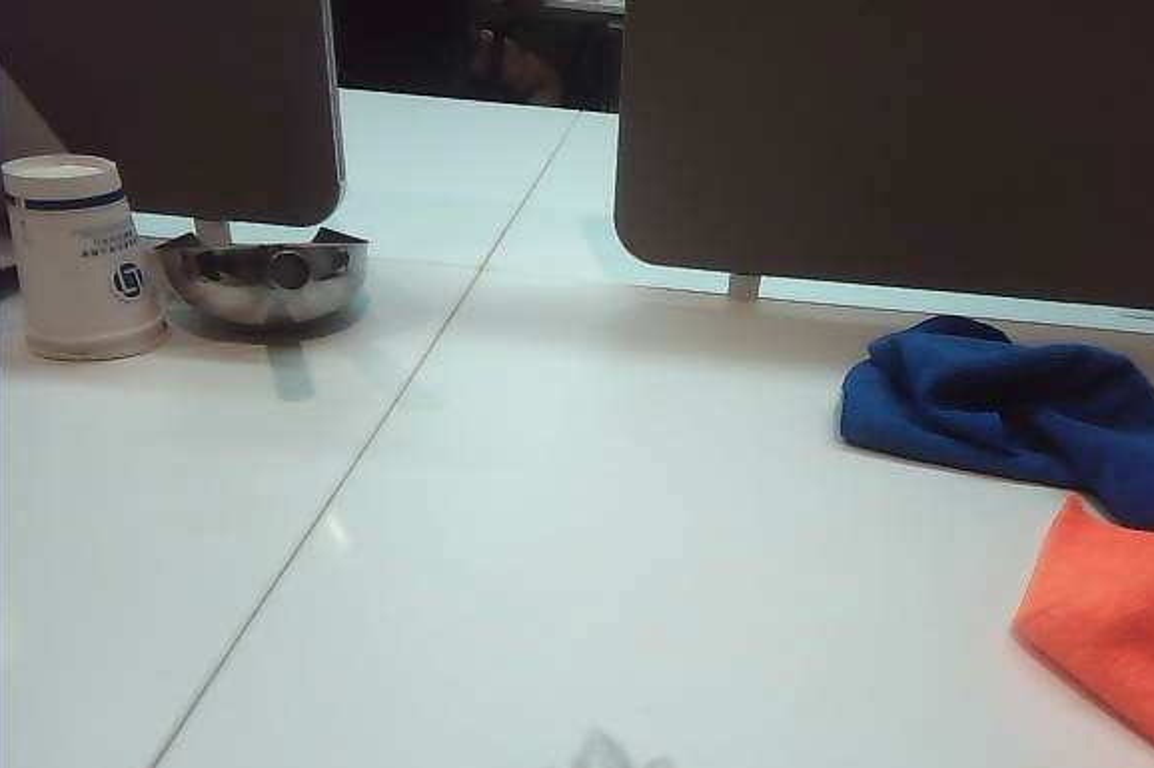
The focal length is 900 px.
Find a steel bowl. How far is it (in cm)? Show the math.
Location: (246, 284)
Endpoints: (260, 244), (262, 325)
Span in pixels = √((262 − 260)² + (325 − 244)²) = 81 px
Real span ≈ 4.8 cm
Distance from the camera = focal length × real span / span in pixels = 900 × 4.8 / 81 = 53.3 cm
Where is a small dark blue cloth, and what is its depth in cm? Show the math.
Location: (947, 393)
Endpoints: (1031, 480), (1071, 346)
Span in pixels = √((1071 − 1031)² + (480 − 346)²) = 140 px
Real span ≈ 7.6 cm
Distance from the camera = focal length × real span / span in pixels = 900 × 7.6 / 140 = 48.9 cm
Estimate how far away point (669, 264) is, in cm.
66.9
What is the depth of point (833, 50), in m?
0.590
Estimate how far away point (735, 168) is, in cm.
63.1
